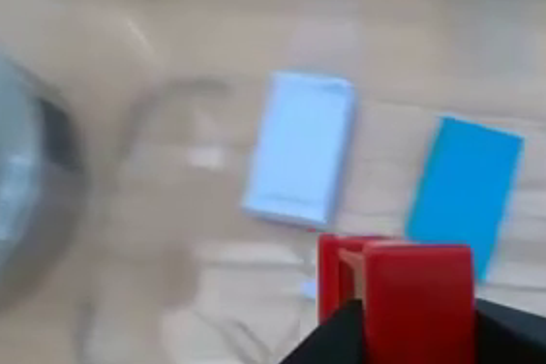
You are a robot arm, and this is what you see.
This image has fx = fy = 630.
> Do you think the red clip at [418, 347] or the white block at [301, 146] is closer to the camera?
The red clip is nearer.
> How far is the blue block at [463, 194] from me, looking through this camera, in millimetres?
Looks like 249 mm.
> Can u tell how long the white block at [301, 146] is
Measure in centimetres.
Maybe 6.5 cm.
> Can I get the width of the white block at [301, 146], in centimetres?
3.7 cm, roughly.
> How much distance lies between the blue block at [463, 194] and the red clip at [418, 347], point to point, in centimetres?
It comes to 16.6 cm.
